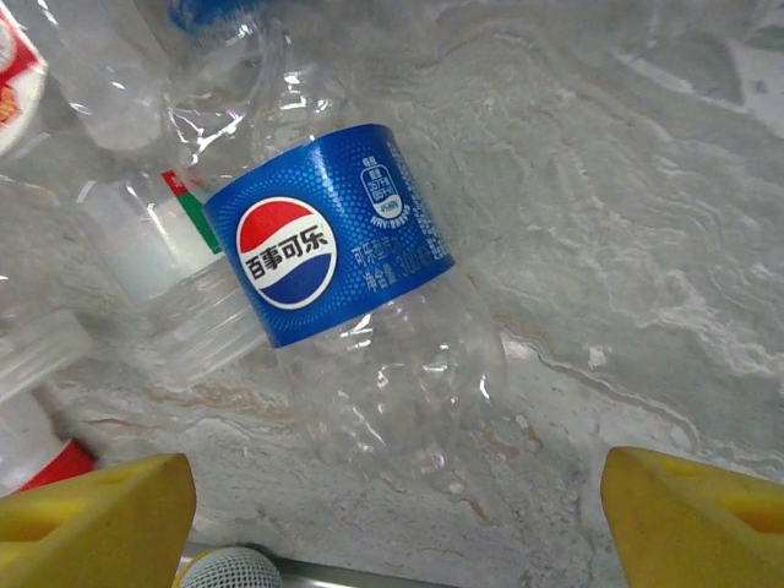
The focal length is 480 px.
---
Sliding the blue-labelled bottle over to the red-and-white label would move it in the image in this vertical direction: up.
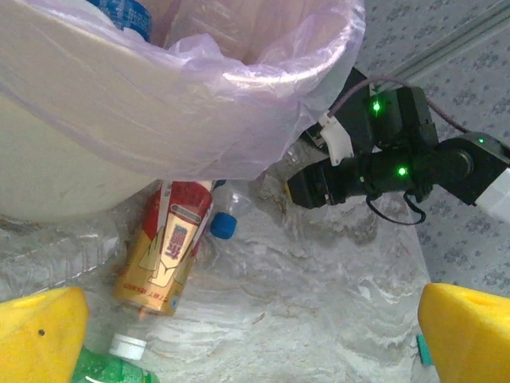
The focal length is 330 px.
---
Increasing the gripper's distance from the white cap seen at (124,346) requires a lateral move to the right.
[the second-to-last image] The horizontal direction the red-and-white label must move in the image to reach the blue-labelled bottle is right.
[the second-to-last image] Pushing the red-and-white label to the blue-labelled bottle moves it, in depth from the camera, farther
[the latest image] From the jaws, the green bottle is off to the left as seen in the photo.
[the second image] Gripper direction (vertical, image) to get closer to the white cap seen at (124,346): down.
